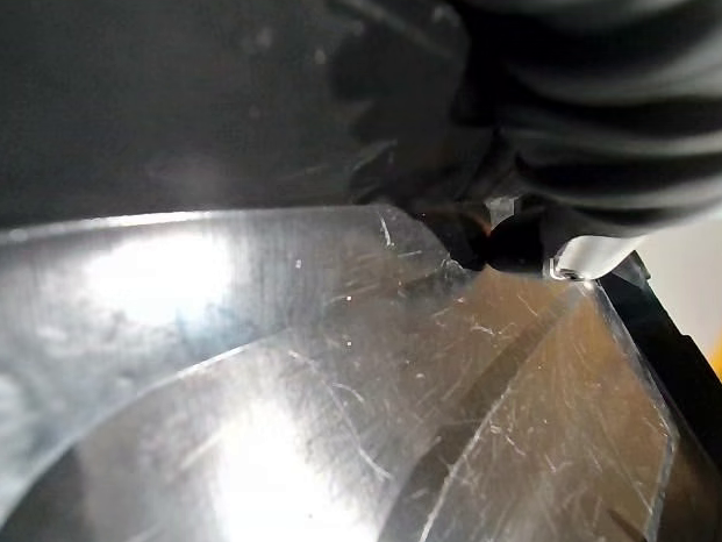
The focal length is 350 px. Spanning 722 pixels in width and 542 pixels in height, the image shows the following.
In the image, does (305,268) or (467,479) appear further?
(467,479)

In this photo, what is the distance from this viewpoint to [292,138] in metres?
0.069

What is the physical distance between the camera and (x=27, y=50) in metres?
0.031

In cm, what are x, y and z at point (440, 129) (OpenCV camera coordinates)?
(1.5, -2.7, 6.8)

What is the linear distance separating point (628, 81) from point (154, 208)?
93 millimetres

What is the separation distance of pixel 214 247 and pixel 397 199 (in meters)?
0.056

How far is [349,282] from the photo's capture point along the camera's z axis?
73mm

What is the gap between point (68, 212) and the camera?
3.20 inches

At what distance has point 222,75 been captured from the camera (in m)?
0.063

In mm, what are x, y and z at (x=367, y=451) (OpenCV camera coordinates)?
(1, 35, 67)

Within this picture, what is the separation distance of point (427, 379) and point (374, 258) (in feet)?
0.105

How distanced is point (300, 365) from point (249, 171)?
4.8 centimetres

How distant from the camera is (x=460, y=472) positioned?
0.322ft

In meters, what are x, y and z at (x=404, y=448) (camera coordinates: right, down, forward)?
(0.009, 0.037, 0.073)

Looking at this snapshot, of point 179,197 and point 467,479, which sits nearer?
point 179,197

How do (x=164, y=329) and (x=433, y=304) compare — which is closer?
(x=164, y=329)

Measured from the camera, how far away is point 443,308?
9.0 cm

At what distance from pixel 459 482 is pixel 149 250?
0.104 metres

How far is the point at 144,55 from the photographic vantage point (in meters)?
0.046

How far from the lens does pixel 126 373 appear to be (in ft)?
0.166

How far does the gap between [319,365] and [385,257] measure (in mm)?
33
